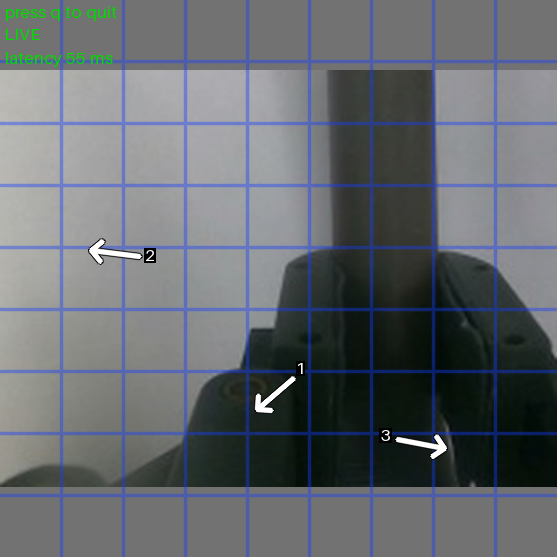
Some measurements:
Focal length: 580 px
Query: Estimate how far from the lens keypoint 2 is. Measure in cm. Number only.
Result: 16
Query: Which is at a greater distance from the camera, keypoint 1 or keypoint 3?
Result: keypoint 3
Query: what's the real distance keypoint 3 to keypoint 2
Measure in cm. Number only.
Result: 11
